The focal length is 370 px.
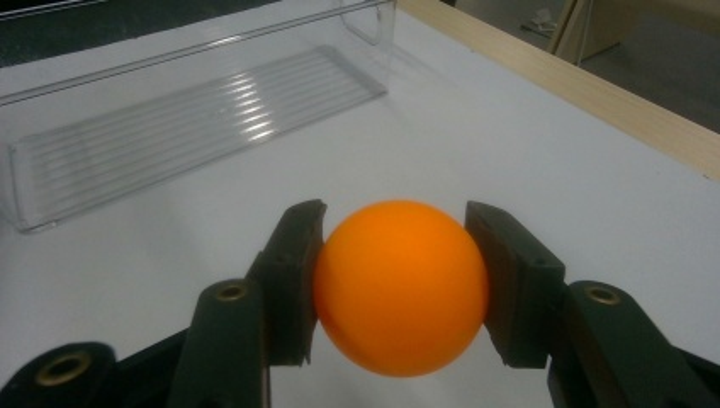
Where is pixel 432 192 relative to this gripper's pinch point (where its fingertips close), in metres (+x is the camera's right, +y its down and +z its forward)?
(0.035, -0.013, 0.112)

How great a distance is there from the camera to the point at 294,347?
71 mm

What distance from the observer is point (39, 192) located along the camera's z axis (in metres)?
0.214

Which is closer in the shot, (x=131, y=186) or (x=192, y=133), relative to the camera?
(x=131, y=186)

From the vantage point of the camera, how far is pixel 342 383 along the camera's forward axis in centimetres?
15.4

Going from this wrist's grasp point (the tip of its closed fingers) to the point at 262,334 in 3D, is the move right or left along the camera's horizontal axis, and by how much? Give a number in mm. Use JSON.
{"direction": "left", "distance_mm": 24}

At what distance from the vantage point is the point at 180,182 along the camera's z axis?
225mm

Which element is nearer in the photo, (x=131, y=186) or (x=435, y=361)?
(x=435, y=361)

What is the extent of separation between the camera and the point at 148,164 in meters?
0.234

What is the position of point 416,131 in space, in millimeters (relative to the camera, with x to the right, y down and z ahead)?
(41, -51, 261)

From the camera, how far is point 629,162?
9.65 inches

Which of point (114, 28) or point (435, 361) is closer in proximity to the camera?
point (435, 361)

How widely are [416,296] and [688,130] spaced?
36.1cm

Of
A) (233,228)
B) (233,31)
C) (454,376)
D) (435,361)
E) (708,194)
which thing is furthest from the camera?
(233,31)

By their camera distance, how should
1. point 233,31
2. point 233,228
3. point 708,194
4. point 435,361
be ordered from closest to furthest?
point 435,361, point 233,228, point 708,194, point 233,31

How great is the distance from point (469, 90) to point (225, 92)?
0.632 feet

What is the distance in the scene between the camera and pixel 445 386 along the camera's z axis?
0.154 meters

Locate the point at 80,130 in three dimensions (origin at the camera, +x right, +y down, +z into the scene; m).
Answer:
(-0.193, -0.051, 0.254)

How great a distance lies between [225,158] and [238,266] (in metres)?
0.083

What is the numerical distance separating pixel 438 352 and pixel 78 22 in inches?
11.04

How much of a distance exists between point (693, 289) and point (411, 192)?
0.494ft

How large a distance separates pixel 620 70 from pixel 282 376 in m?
1.946

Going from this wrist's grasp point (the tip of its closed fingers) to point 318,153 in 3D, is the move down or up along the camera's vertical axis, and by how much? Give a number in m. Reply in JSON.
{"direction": "up", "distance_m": 0.039}

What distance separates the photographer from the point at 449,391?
0.500 ft

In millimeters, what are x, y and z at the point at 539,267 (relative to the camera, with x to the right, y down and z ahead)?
(33, 12, 68)

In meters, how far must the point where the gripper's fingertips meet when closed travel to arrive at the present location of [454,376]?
0.086

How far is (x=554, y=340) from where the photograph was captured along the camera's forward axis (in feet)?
0.227
